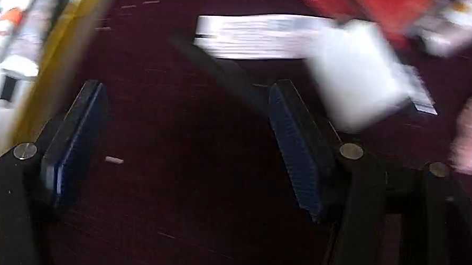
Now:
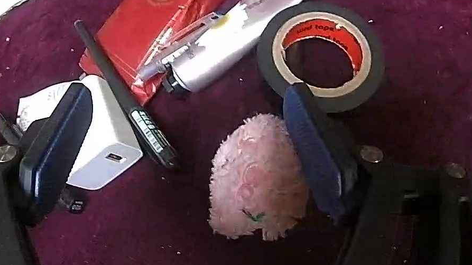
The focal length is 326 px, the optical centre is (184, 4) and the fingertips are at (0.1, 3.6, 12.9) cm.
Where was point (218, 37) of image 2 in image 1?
[468, 22]
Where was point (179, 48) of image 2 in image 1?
[430, 17]
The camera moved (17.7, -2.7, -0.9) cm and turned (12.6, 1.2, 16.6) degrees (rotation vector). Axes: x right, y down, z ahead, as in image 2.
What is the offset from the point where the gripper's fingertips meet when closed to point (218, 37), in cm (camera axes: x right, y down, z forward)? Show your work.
Match in image 1: (468, 22)
Lens distortion: too large to triangulate
Depth ≈ 17.9 cm
Right of the camera = (x − centre x) × depth / focal length = (218 − 184) × 17.9 / 326 = 1.9 cm
Down from the camera = (y − centre y) × depth / focal length = (37 − 4) × 17.9 / 326 = 1.8 cm
Offset = (right, down, depth) − fingertips = (1.9, 1.8, 17.9) − (0.1, 3.6, 12.9) = (1.8, -1.8, 5.0) cm
Between the fingers? no
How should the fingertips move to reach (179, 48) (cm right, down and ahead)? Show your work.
Match in image 1: (430, 17)
Lens distortion: too large to triangulate
Depth ≈ 19.3 cm
Right of the camera = (x − centre x) × depth / focal length = (179 − 184) × 19.3 / 326 = -0.3 cm
Down from the camera = (y − centre y) × depth / focal length = (48 − 4) × 19.3 / 326 = 2.6 cm
Offset = (right, down, depth) − fingertips = (-0.3, 2.6, 19.3) − (0.1, 3.6, 12.9) = (-0.4, -1.0, 6.4) cm
Between the fingers? no
